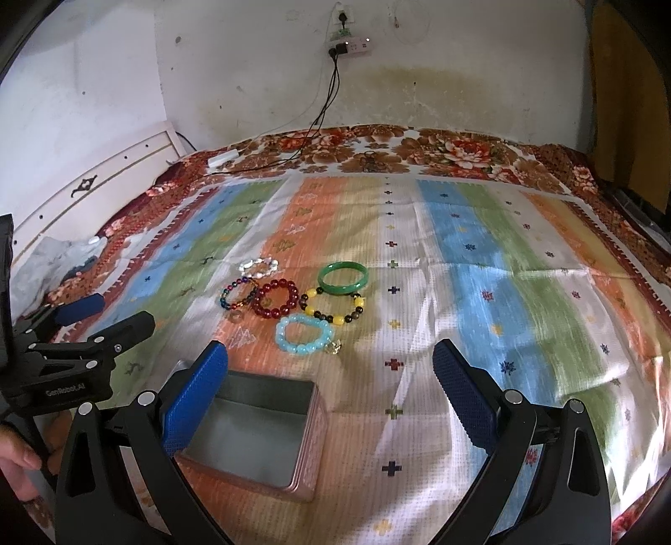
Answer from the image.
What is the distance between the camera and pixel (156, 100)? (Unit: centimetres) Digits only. 86.7
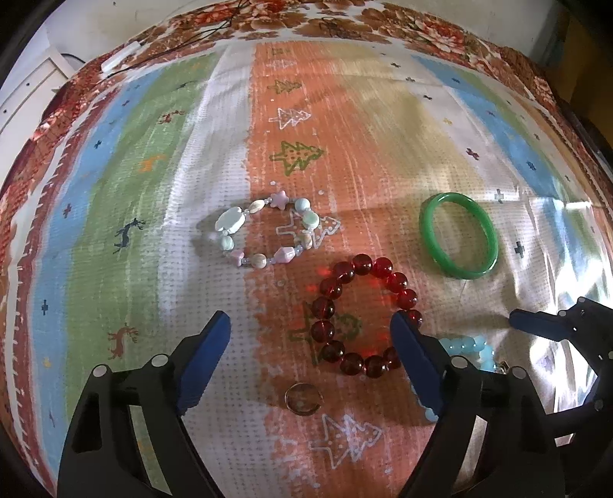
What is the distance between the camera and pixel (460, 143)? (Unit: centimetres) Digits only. 20.1
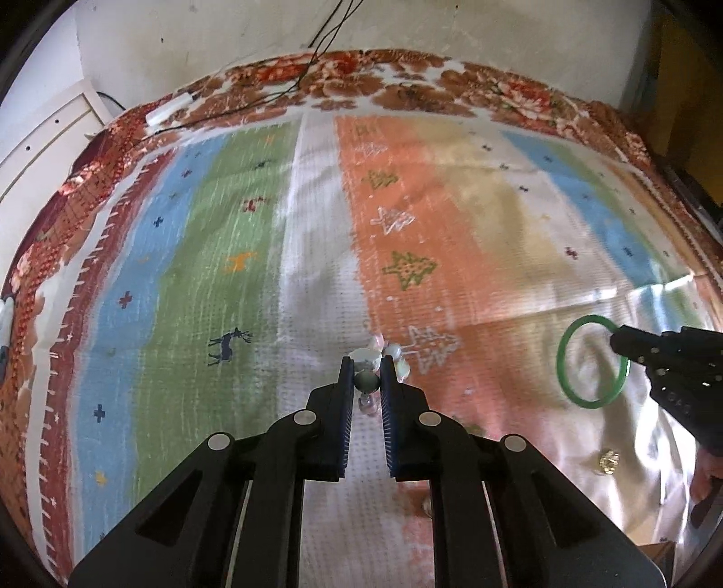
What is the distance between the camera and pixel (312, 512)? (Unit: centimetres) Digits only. 12.0
